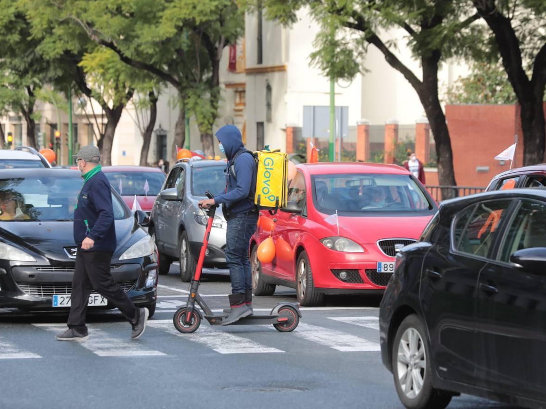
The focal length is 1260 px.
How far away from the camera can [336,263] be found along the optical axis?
14065 mm

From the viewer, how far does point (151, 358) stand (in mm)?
9993

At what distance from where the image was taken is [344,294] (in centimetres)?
1475

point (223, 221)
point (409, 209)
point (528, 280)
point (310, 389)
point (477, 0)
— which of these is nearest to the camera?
point (528, 280)

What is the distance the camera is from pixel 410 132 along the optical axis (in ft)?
156

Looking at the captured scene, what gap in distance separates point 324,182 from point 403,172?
110 centimetres

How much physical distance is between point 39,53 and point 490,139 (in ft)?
63.8

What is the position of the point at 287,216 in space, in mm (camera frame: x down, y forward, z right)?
(149, 15327, 180)

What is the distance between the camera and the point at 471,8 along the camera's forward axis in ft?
96.2

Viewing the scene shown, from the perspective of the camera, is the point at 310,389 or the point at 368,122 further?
the point at 368,122

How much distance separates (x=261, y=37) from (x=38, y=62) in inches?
389

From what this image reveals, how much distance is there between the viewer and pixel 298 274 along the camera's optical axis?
48.5 feet

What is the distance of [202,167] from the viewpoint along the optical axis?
19.4 meters

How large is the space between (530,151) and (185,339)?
60.2 ft

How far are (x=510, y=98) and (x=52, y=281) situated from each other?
42922mm

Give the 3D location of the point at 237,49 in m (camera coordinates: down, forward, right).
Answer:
(-7.23, 58.70, -1.65)

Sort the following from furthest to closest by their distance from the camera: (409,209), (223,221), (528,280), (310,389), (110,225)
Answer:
(223,221)
(409,209)
(110,225)
(310,389)
(528,280)

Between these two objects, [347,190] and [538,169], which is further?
[347,190]

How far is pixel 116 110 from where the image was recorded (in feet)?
181

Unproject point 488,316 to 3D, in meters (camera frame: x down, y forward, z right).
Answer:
(0.62, 6.87, 1.18)

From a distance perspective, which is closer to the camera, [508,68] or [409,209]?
[409,209]

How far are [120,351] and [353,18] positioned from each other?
62.6ft

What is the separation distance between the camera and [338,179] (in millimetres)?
15439
